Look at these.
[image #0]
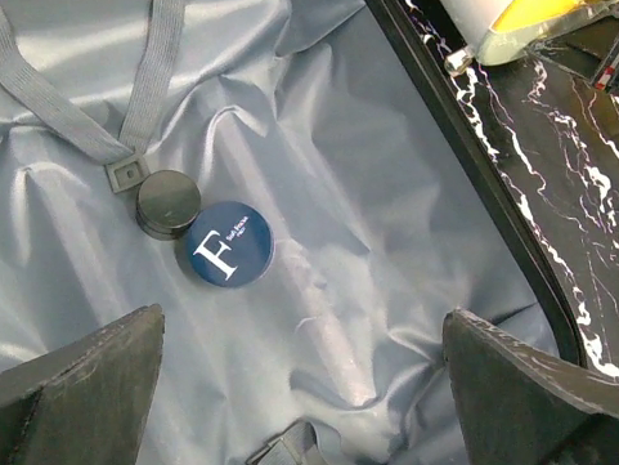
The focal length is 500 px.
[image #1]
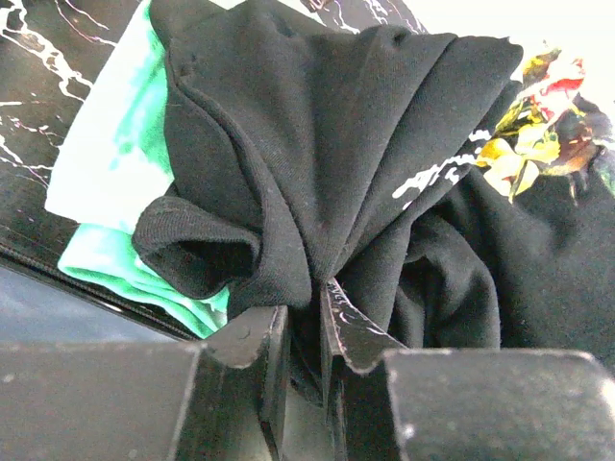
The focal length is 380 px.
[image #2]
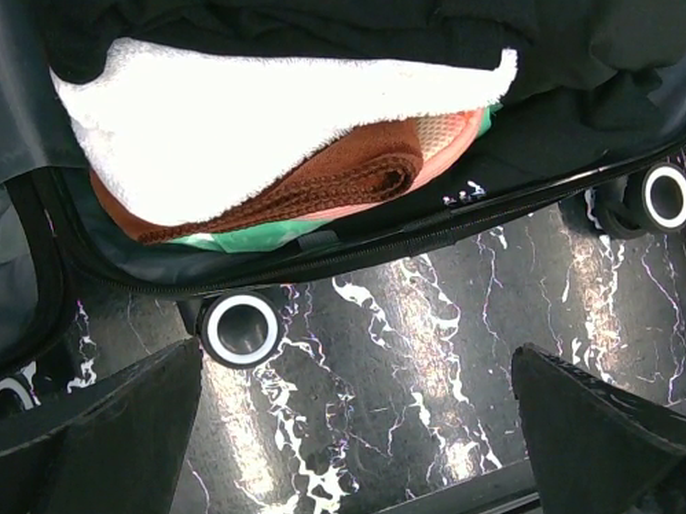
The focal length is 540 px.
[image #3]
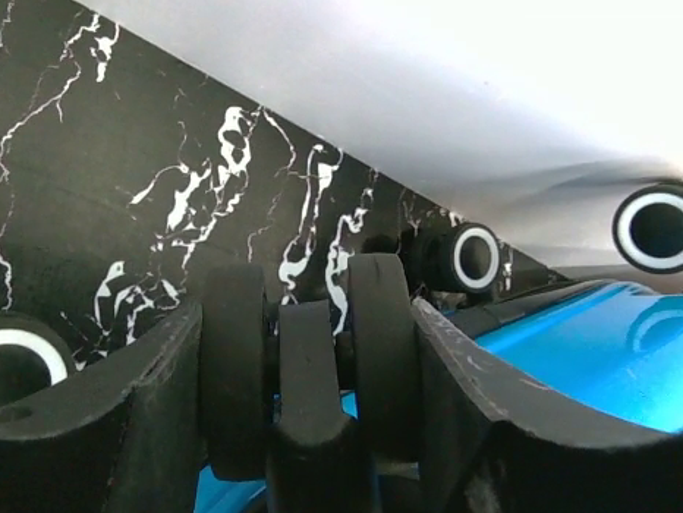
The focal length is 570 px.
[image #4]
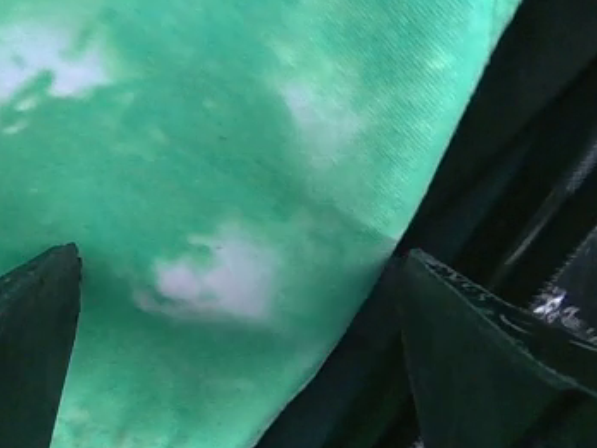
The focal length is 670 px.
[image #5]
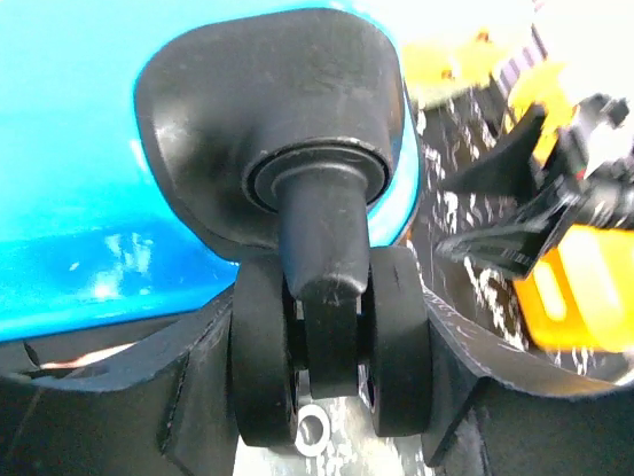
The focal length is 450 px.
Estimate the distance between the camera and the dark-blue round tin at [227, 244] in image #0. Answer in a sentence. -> The dark-blue round tin at [227, 244] in image #0 sits 36.5 centimetres from the camera.
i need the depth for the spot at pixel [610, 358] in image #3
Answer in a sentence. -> The scene depth at the spot at pixel [610, 358] in image #3 is 24.2 centimetres.
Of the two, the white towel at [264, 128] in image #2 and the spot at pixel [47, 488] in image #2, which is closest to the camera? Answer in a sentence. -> Of the spot at pixel [47, 488] in image #2 and the white towel at [264, 128] in image #2, the one nearer the lens is the spot at pixel [47, 488] in image #2.
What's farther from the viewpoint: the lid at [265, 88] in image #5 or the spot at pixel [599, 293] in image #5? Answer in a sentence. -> Comparing the lid at [265, 88] in image #5 with the spot at pixel [599, 293] in image #5, the object at greater depth is the spot at pixel [599, 293] in image #5.
